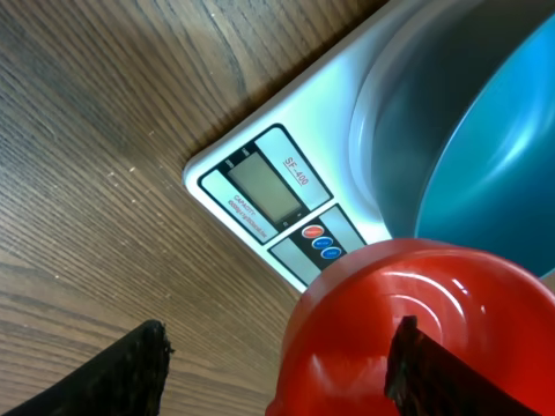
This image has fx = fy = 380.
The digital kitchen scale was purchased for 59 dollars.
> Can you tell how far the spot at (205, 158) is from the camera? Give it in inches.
7.7
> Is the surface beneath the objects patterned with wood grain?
Yes, it is.
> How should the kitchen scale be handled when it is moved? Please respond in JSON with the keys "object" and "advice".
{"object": "kitchen scale", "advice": "Remove anything resting on it first, then lift it by its base and avoid pressing on the display or buttons."}
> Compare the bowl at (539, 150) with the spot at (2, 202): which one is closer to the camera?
spot at (2, 202)
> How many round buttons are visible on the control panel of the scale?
There are three round buttons on the control panel.
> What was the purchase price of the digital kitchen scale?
The purchase price of the digital kitchen scale was 59 dollars.
